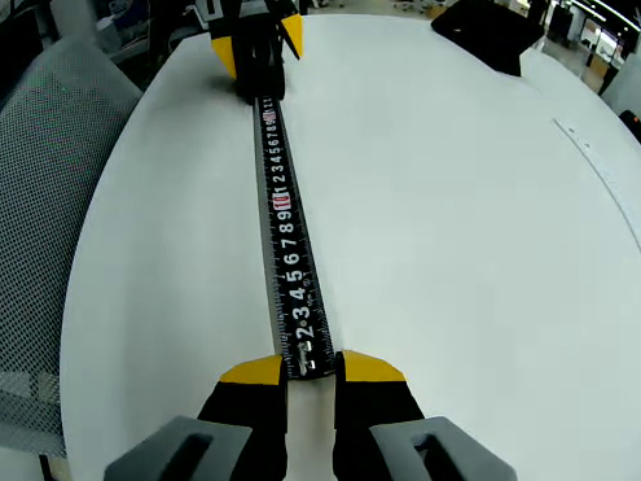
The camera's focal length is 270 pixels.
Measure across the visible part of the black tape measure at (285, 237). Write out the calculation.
Actual size ≈ 2.6 cm
Edges: (264, 242), (307, 233)
Size in the image = √((307 − 264)² + (242 − 233)²) = 44 px
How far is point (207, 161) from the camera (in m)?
0.210
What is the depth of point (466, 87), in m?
0.276
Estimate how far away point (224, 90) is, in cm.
28.1
